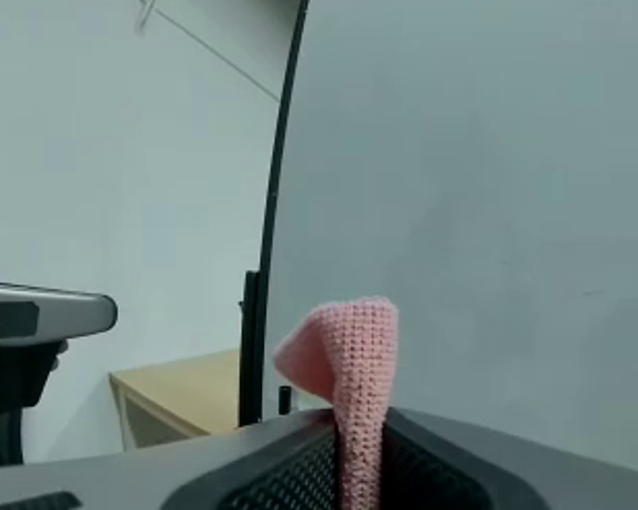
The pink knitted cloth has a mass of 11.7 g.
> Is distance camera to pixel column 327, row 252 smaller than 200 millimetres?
no
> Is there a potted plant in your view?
No, there is no potted plant in view.
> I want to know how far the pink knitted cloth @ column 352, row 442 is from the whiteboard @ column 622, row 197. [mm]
320 millimetres
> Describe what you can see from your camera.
A pink knitted cloth is held between the dark, textured jaws of a gripper at the bottom of the view. Behind it is a large, smooth pale panel with a dark edge, and to the left are a pale wall, a light wooden piece of furniture and part of a grey and black device.
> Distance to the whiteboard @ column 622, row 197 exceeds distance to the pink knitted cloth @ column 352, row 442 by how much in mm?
124 millimetres
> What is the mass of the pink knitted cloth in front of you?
The pink knitted cloth has a mass of 11.7 g.
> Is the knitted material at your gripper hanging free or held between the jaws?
Held between the jaws
